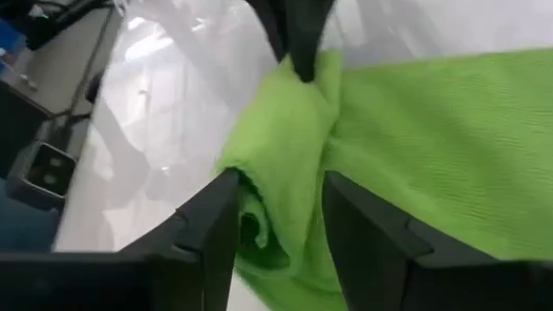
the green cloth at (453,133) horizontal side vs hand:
right
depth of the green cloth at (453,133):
6.6 inches
